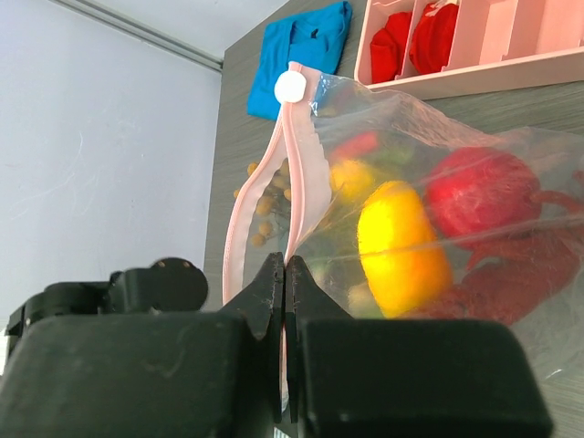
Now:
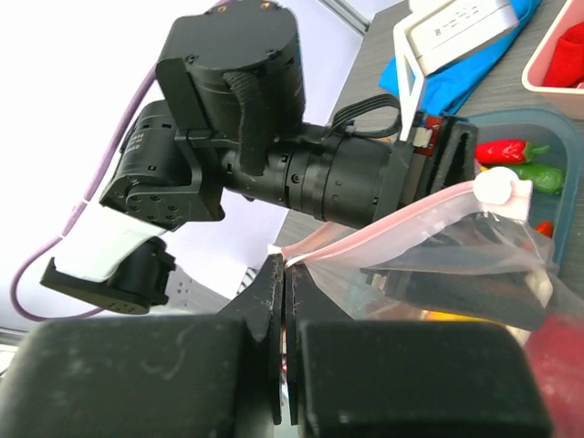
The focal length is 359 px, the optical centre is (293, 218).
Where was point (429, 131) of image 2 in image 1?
moved
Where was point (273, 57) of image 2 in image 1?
moved
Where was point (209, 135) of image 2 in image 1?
moved
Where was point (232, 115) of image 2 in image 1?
moved
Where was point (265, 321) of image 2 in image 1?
on the gripper
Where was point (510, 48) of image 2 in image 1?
[342, 57]
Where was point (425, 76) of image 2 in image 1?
moved
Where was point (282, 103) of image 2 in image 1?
moved
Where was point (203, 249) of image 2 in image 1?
hidden
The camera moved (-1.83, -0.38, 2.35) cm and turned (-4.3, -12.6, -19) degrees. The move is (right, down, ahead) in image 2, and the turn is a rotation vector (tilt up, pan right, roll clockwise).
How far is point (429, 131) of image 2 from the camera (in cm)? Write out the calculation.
In image 1: it moved, so can't triangulate
Depth ~ 17.5 cm
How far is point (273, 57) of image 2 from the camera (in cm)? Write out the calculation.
In image 1: it moved, so can't triangulate
Depth ~ 15.2 cm
